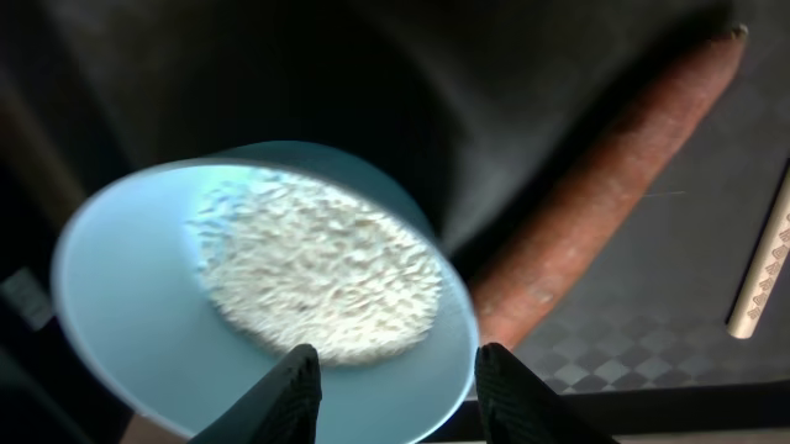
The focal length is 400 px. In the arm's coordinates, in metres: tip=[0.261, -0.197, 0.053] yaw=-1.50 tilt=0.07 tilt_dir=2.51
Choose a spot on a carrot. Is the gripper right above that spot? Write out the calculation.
Carrot: pixel (544, 259)
Spot straight below the gripper: (401, 258)
Error right in the image ~ 0.045 m
Error up in the image ~ 0.006 m
Image right, in the arm's axes = (cos(yaw), sin(yaw)) = (cos(-1.50), sin(-1.50)) = (0.071, -0.997)
Image up, in the arm's axes = (-sin(yaw), cos(yaw)) = (0.997, 0.071)
Move = error right * image right + error up * image up = 0.045 * (0.071, -0.997) + 0.006 * (0.997, 0.071) = (0.009, -0.044) m
Goal = tip + move = (0.261, -0.197) + (0.009, -0.044) = (0.270, -0.241) m
Distance to move = sqrt(0.009**2 + (-0.044)**2) = 0.045 m
Lined up (within 0.02 m)? 0.045 >= 0.02, so no
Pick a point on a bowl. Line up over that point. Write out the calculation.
Bowl: pixel (163, 350)
Spot straight below the gripper: (401, 258)
Error right in the image ~ -0.085 m
Error up in the image ~ -0.035 m
Image right, in the arm's axes = (cos(yaw), sin(yaw)) = (cos(-1.50), sin(-1.50)) = (0.071, -0.997)
Image up, in the arm's axes = (-sin(yaw), cos(yaw)) = (0.997, 0.071)
Move = error right * image right + error up * image up = -0.085 * (0.071, -0.997) + (-0.035) * (0.997, 0.071) = (-0.041, 0.082) m
Goal = tip + move = (0.261, -0.197) + (-0.041, 0.082) = (0.220, -0.115) m
Distance to move = sqrt((-0.041)**2 + 0.082**2) = 0.092 m
Lined up to begin with (within 0.02 m)? 0.092 >= 0.02, so no
